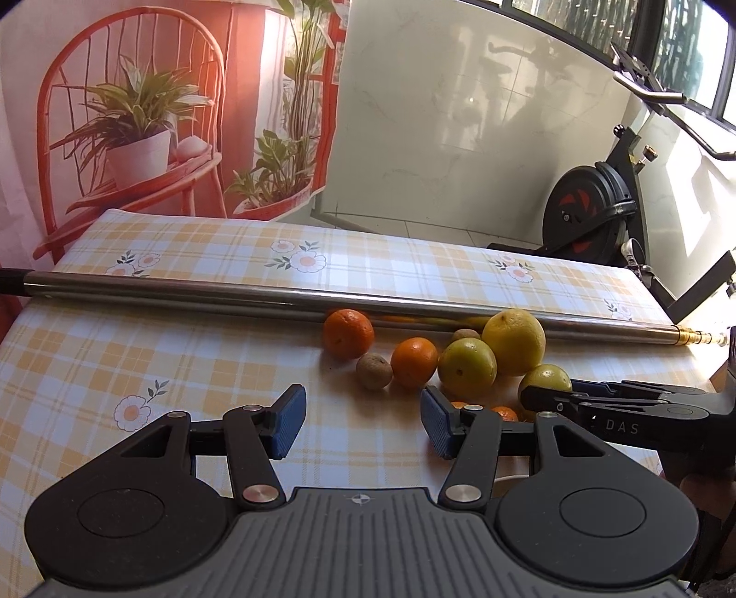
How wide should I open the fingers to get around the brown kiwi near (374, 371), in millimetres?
27 millimetres
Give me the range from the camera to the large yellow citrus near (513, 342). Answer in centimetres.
25.0 centimetres
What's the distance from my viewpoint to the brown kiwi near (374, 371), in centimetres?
24.3 centimetres
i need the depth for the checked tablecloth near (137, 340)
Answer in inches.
9.7 inches
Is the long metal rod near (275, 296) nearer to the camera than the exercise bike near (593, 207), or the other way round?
the long metal rod
